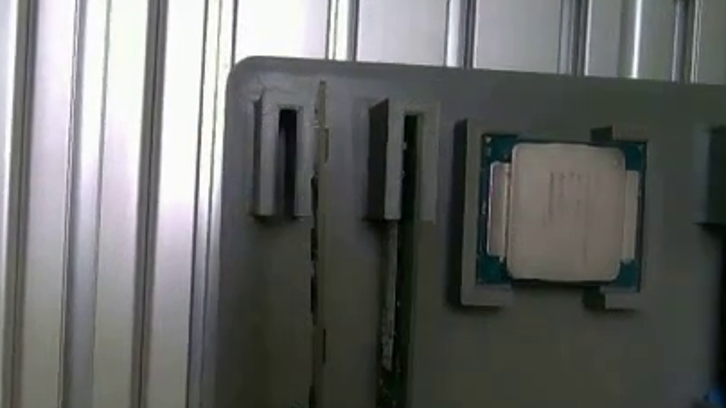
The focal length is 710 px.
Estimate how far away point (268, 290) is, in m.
0.217
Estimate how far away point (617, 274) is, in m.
0.214
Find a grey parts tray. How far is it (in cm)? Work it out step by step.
Pixel: (550, 399)
Endpoints: (220, 279), (720, 310)
Apparent size = sqrt((720 - 220)**2 + (310 - 279)**2) = 501 px
True size ~ 16.5 cm
Depth = focal length * true size / apparent size = 710 * 16.5 / 501 = 23.4 cm
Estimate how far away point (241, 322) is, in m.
0.216
